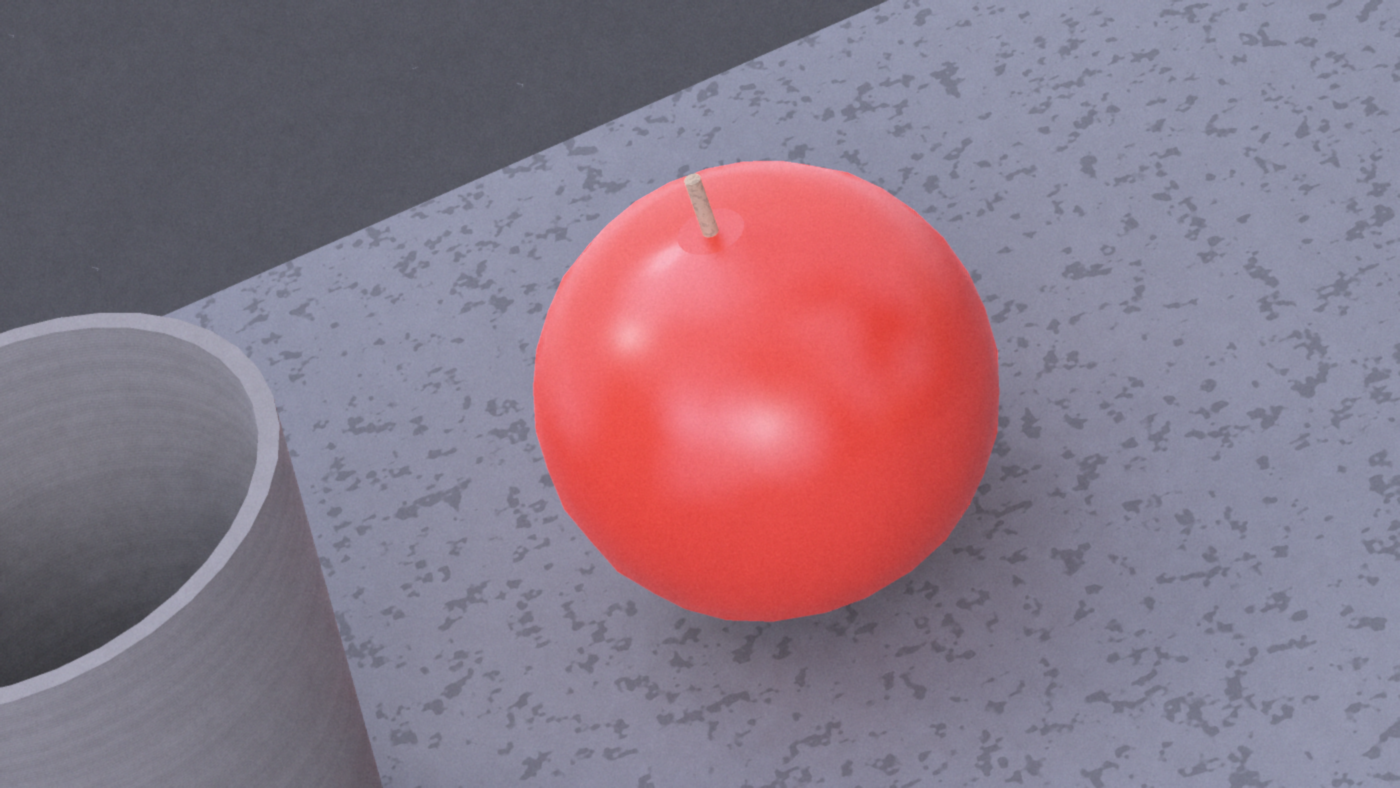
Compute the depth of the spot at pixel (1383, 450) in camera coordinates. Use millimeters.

593 mm

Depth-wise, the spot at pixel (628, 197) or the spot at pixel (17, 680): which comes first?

the spot at pixel (17, 680)

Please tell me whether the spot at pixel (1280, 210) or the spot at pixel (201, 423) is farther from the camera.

the spot at pixel (1280, 210)

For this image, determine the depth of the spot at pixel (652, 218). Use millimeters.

577 mm

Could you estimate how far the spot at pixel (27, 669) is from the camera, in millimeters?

578 mm

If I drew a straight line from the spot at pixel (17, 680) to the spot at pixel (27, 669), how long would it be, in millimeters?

2 mm

